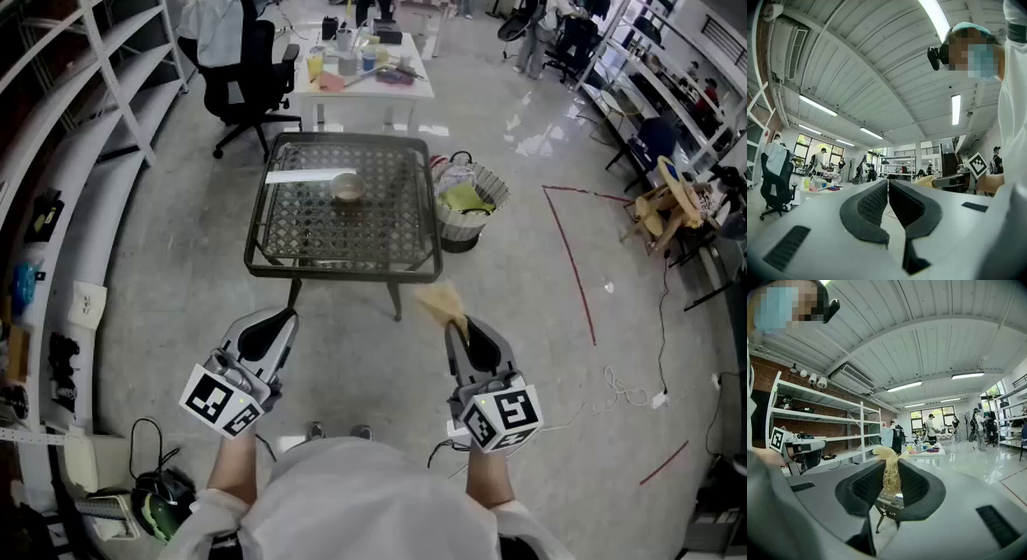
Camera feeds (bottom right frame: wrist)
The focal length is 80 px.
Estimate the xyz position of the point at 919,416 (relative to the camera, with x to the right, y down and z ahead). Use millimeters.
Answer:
(2220, -241, 5369)

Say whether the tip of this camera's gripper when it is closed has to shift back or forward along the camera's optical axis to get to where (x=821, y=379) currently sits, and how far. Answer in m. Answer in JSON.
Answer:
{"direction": "forward", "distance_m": 1.242}

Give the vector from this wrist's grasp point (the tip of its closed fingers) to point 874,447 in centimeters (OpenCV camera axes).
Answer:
(-41.7, 85.6, 258.3)

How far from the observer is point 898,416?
5.76 meters

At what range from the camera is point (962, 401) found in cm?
412.5

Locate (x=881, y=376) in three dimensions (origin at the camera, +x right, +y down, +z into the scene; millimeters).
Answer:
(-186, -1447, 2555)

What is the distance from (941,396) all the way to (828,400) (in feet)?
15.47

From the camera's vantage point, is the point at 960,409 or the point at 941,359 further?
the point at 960,409

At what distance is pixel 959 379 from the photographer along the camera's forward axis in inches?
90.71

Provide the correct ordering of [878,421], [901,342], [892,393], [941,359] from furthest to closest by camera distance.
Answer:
[892,393] > [878,421] > [941,359] > [901,342]

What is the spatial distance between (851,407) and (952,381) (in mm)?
3837

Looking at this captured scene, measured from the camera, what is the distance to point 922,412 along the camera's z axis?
17.624 ft

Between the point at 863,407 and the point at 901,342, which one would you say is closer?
the point at 901,342

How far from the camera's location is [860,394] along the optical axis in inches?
119.67

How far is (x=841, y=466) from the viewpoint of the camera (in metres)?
1.98

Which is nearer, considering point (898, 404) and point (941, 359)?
point (941, 359)

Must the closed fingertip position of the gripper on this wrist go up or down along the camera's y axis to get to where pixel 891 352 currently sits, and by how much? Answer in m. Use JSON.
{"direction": "up", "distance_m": 1.640}

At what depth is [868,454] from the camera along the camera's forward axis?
9.993ft

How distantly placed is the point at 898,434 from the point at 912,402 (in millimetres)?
3631

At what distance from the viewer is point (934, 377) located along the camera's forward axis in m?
2.32

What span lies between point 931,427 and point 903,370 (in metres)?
2.20

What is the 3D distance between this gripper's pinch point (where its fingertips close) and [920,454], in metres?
1.11

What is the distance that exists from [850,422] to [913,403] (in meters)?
3.84

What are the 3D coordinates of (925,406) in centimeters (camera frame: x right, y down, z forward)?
(259.5, -91.9, 525.6)

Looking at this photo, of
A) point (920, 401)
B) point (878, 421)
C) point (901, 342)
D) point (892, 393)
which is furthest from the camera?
point (920, 401)

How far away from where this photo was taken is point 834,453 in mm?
1833

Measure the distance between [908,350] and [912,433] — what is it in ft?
16.13
